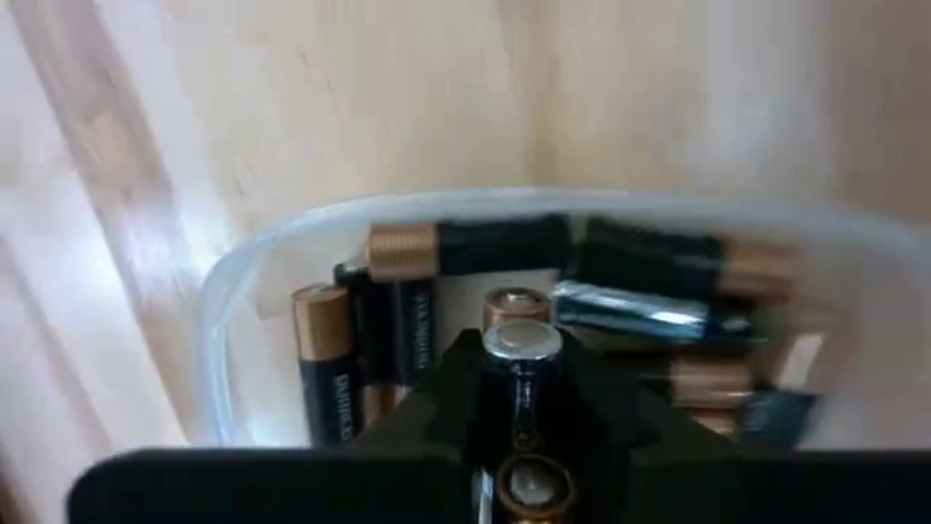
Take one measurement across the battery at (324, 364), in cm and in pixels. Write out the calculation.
Physical size ≈ 1.2 cm
Edges: (300, 367), (354, 361)
Size in pixels = sqrt((354 - 300)^2 + (367 - 361)^2) = 54 px
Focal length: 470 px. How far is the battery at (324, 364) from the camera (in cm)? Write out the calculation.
Depth = focal length * physical size / size in pixels = 470 * 1.2 / 54 = 10.4 cm
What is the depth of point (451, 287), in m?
0.113
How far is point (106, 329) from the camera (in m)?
0.144
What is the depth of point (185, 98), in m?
0.124
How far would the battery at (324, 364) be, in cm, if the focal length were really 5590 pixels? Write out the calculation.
Depth = focal length * physical size / size in pixels = 5590 * 1.2 / 54 = 124.2 cm
